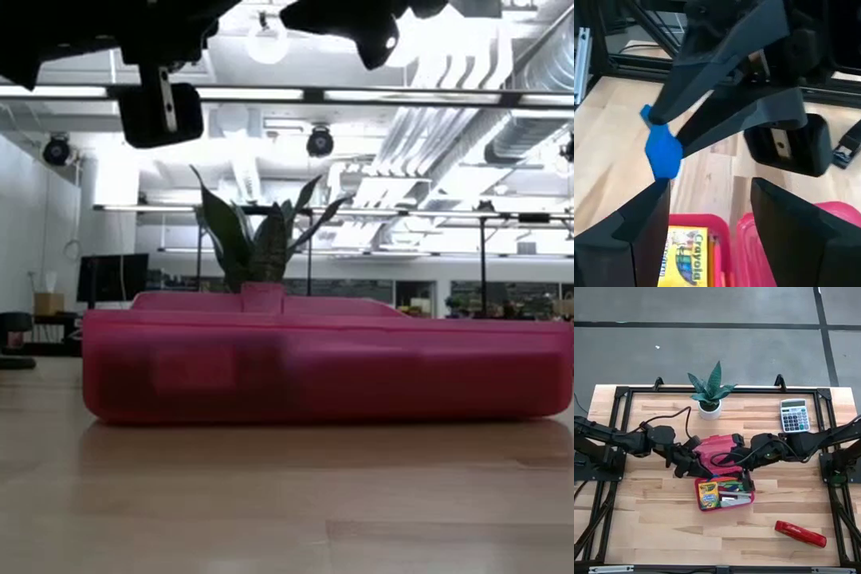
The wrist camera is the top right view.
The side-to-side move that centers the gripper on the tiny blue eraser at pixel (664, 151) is 2.1 centimeters to the left.
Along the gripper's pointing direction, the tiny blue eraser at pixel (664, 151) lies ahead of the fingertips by 1.0 centimeters.
